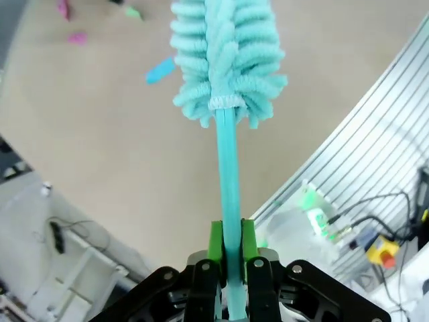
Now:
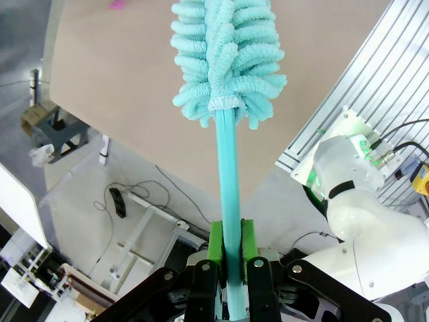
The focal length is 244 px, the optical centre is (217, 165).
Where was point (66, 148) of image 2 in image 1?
[11, 172]
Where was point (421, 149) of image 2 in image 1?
[378, 220]
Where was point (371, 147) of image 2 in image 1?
[329, 222]
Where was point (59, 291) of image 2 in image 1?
out of view
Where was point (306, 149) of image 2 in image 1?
[259, 220]
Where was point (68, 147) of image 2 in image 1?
[14, 172]
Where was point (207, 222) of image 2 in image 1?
[147, 269]
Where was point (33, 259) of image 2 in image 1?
out of view
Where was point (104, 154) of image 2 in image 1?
[48, 186]
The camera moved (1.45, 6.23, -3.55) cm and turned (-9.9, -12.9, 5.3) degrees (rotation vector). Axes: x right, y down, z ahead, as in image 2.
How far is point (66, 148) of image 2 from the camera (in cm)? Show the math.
Same point in image 1: (11, 172)
Lens distortion: too large to triangulate
Estimated depth: about 172.4 cm
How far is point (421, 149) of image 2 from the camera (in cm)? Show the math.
Same point in image 1: (378, 220)
Lens distortion: too large to triangulate
Estimated depth: about 48.5 cm
